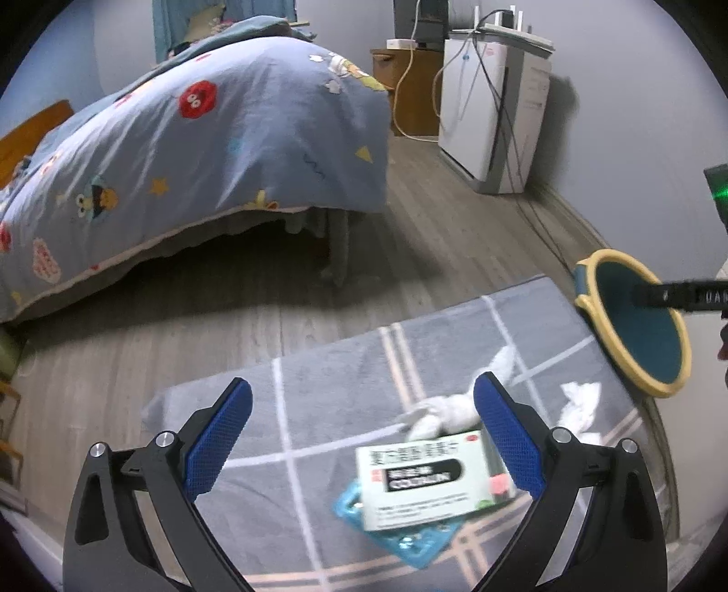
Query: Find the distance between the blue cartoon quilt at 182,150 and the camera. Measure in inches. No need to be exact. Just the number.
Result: 15
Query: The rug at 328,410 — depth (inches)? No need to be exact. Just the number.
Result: 10
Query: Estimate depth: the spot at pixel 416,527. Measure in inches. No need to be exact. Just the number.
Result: 7
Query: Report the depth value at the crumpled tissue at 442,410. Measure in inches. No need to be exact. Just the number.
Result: 8
